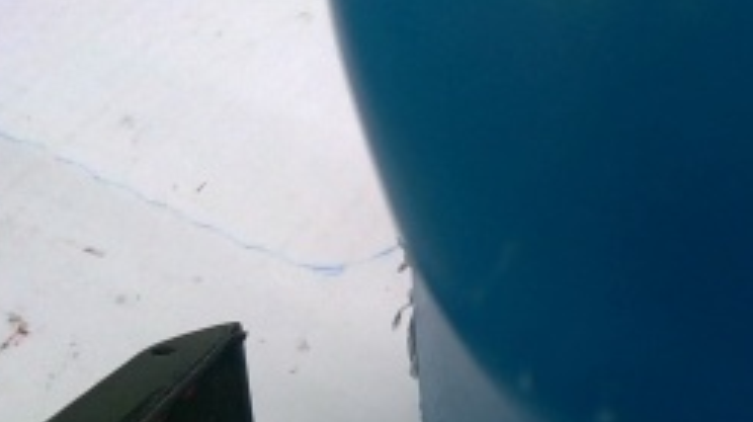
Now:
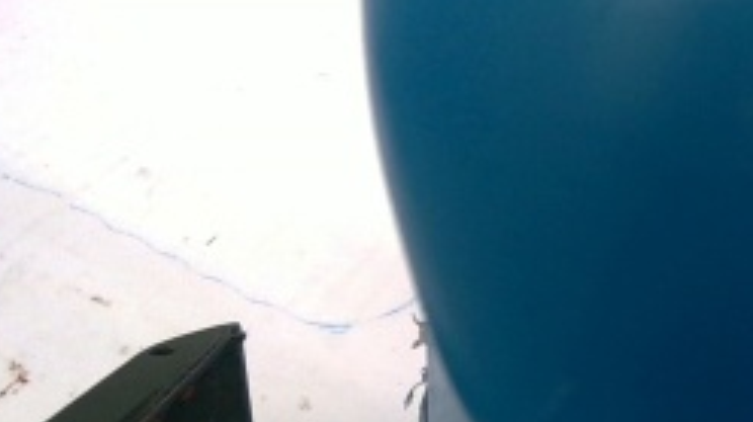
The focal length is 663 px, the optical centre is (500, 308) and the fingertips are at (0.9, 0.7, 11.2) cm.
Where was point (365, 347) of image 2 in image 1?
[360, 287]
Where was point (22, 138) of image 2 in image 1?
[0, 89]
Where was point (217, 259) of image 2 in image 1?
[207, 206]
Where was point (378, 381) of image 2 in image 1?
[373, 319]
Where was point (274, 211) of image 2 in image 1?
[262, 155]
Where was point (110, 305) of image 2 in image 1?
[104, 255]
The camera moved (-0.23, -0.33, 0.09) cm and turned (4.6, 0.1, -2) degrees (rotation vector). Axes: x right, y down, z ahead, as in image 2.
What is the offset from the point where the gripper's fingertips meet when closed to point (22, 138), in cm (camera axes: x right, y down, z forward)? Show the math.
In image 1: (0, 89)
Lens distortion: small
Corrected for the turn = (0, 89) rotated by (-4.6, -0.1, 2) degrees = (17, 130)
Disparity in y = 130 - 138 = -8 px, too small to triangulate
Depth by eye ≈ 25.6 cm
Right of the camera ≈ -18.7 cm
Down from the camera ≈ -6.7 cm
Offset = (right, down, depth) - fingertips = (-18.7, -6.7, 25.6) - (0.9, 0.7, 11.2) = (-19.6, -7.4, 14.4) cm
Between the fingers? no
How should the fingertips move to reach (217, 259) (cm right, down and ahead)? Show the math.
In image 1: (207, 206)
Lens distortion: small
Corrected for the turn = (207, 206) rotated by (-4.6, -0.1, 2) degrees = (211, 250)
Disparity in y = 250 - 259 = -9 px, too small to triangulate
Depth by eye ≈ 22.4 cm
Right of the camera = (x - centre x) × depth / focal length = (217 - 500) × 22.4 / 663 = -9.6 cm
Down from the camera = (y - centre y) × depth / focal length = (259 - 308) × 22.4 / 663 = -1.7 cm
Offset = (right, down, depth) - fingertips = (-9.6, -1.7, 22.4) - (0.9, 0.7, 11.2) = (-10.5, -2.4, 11.2) cm
Between the fingers? no
